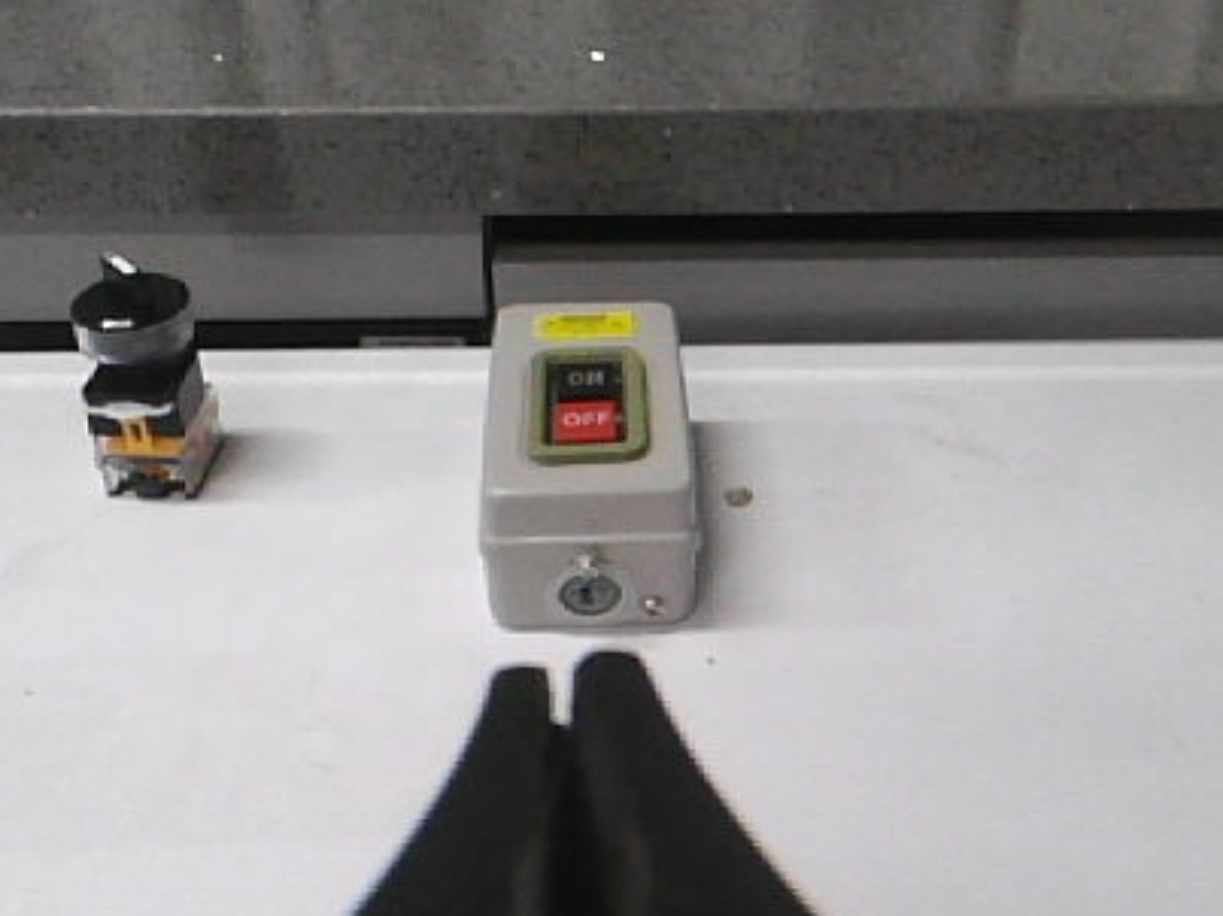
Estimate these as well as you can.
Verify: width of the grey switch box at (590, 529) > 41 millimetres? Yes.
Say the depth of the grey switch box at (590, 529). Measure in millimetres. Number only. 392
